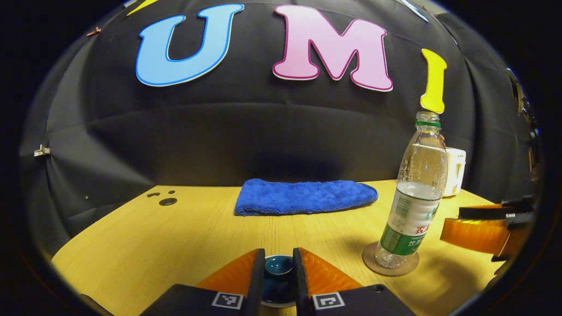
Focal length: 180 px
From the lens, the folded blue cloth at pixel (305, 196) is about 16.6 inches away.
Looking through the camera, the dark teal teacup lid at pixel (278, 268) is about 4.3 inches away.
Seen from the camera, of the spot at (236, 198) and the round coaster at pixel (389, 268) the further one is the spot at (236, 198).
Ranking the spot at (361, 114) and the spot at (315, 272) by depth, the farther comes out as the spot at (361, 114).
